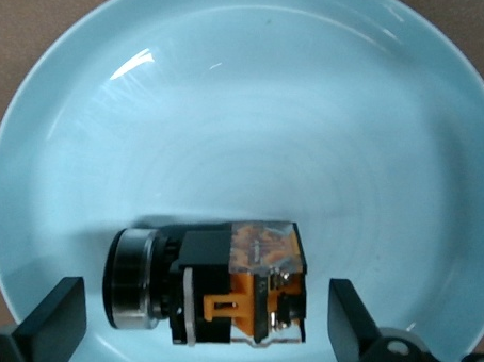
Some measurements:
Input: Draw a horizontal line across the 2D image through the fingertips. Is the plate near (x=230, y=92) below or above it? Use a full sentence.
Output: In the 2D image, the plate near (x=230, y=92) is above the fingertips.
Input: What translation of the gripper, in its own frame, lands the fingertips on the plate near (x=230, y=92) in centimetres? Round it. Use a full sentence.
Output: For the tool tip to get to the plate, move it 1 cm to the right, 8 cm up and 1 cm back.
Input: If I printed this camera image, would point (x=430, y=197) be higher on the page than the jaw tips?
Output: Yes.
